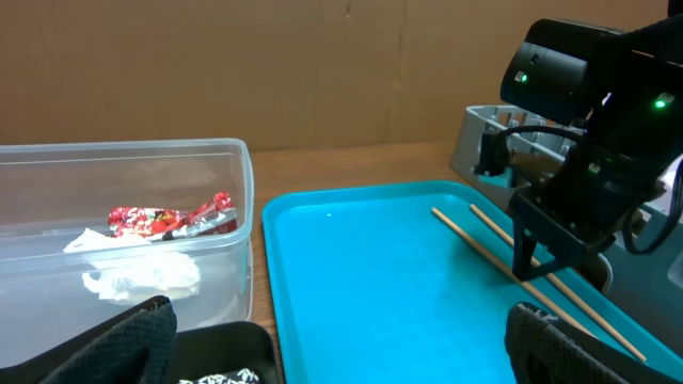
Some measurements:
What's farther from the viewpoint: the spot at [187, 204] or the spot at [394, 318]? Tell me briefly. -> The spot at [187, 204] is deeper.
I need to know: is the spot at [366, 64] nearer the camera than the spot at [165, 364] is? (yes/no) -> No.
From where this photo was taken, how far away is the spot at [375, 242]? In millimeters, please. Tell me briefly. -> Estimated at 399 mm.
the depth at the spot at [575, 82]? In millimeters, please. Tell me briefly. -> Somewhere near 237 mm.
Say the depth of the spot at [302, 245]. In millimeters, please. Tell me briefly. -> Estimated at 384 mm.
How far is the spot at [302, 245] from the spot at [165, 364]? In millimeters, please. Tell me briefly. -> Estimated: 293 mm.
